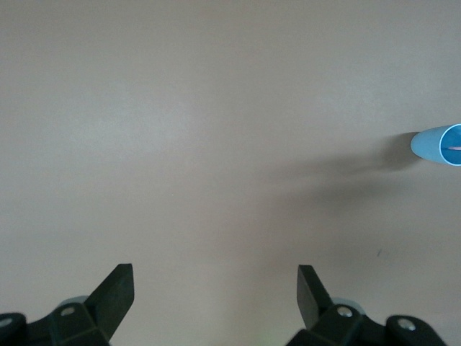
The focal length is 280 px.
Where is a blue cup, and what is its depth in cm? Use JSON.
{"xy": [438, 144], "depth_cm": 52.5}
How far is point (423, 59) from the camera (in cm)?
59.5
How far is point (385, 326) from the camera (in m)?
0.100
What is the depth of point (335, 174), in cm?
62.9
